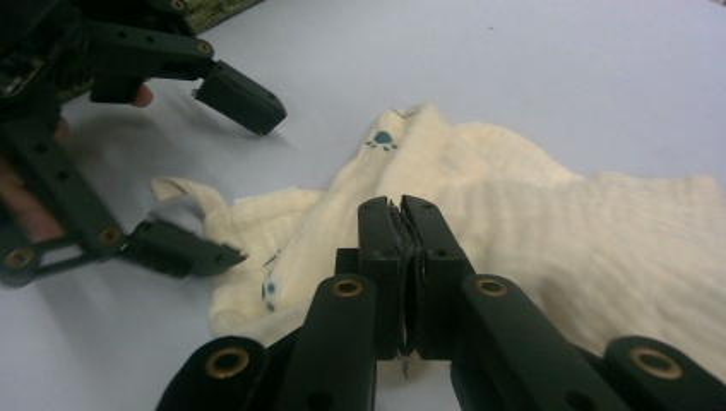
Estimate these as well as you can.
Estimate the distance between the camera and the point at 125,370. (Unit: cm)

approx. 14.7 centimetres

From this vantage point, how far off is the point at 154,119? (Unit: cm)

approx. 21.4 centimetres

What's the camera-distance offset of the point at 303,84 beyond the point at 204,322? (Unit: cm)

approx. 7.0 centimetres

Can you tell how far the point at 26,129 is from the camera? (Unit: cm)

approx. 11.4 centimetres

